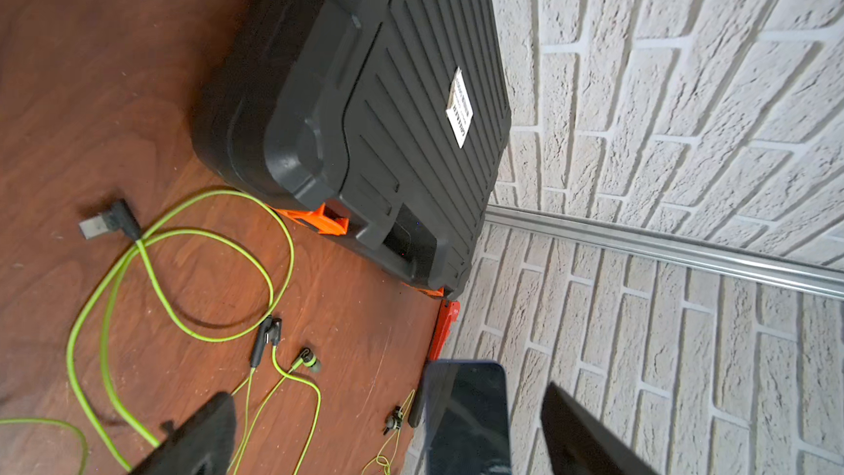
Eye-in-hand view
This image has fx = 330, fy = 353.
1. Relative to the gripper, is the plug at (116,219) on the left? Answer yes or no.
yes
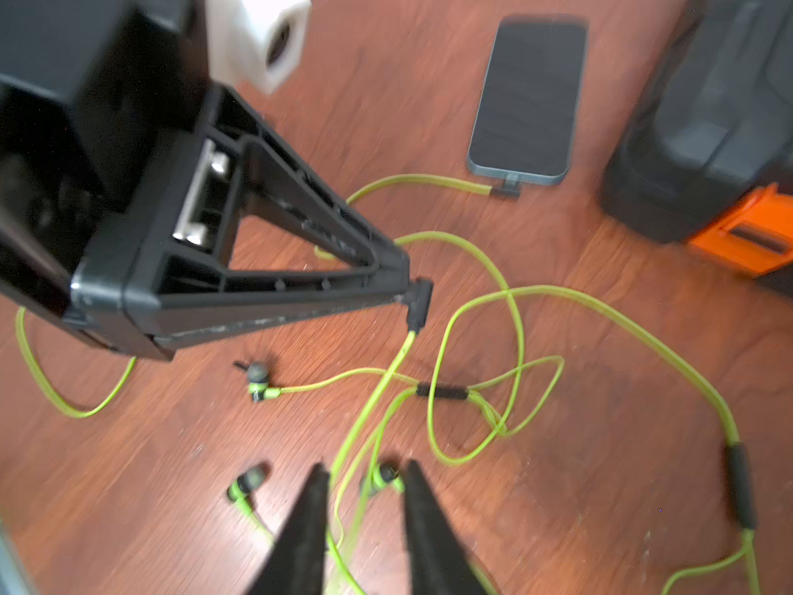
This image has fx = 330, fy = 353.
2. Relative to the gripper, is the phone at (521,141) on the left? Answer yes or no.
no
